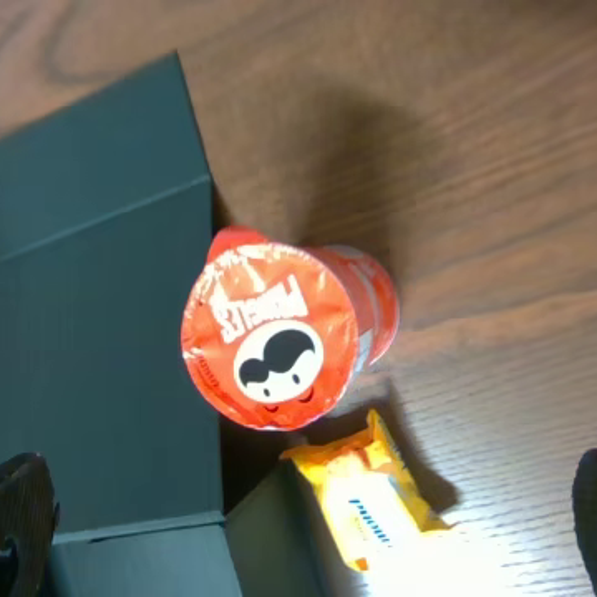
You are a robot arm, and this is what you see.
Can you say whether the yellow snack packet at pixel [378, 513] must move left to come in line with the gripper, which is not moving?
A. Yes
B. No
Answer:
A. Yes
Is the direct distance between the red chip can at pixel [289, 322] and the gripper's fingertips over 50mm?
A. No
B. Yes
Answer:
B. Yes
Choose up or down. In the frame, which way is the yellow snack packet at pixel [378, 513] from the red chip can at pixel [289, 322]?
A. up
B. down
Answer:
B. down
